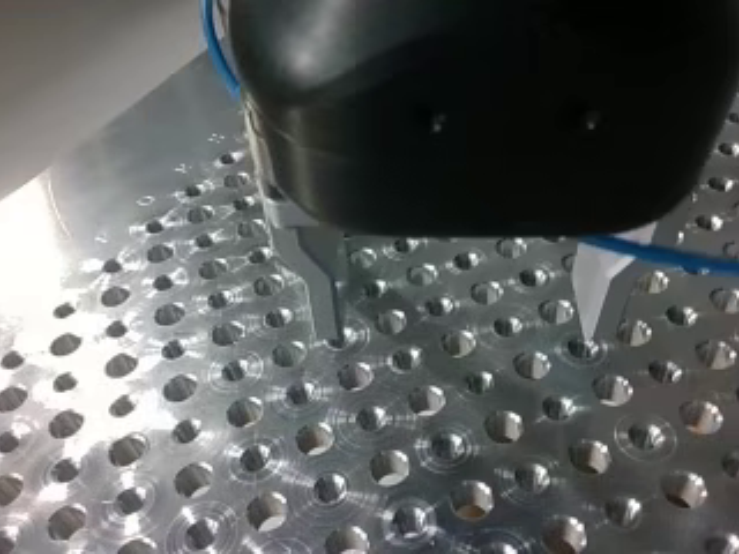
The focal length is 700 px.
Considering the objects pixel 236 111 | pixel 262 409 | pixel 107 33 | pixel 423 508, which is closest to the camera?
pixel 423 508

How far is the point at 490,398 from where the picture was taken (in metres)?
0.168

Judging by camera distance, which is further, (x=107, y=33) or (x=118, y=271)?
(x=107, y=33)

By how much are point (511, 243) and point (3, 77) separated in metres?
0.257

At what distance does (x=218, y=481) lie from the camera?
0.532 feet

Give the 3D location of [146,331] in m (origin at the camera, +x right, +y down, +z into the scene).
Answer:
(-0.062, 0.015, 0.200)

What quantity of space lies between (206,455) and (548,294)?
0.098 metres

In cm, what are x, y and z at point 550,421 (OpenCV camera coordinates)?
(4.2, 3.4, 16.2)

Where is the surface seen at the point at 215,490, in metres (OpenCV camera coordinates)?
(-0.035, 0.049, 0.160)

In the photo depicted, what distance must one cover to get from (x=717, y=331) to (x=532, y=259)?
0.173ft

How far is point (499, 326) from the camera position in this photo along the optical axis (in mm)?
185

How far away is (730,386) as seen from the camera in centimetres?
16.2

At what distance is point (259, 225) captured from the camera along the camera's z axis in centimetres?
22.9

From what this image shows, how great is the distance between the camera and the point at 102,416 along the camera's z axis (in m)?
0.180

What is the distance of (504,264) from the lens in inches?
7.92

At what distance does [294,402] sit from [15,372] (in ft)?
0.260

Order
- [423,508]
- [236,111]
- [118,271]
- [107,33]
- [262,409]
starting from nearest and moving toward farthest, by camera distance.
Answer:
[423,508], [262,409], [118,271], [236,111], [107,33]

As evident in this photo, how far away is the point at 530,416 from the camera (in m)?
0.163

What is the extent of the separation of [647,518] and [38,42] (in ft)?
1.149

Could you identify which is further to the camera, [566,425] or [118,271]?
[118,271]

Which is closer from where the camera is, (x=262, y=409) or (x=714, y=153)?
(x=262, y=409)

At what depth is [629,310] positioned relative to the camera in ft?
0.600
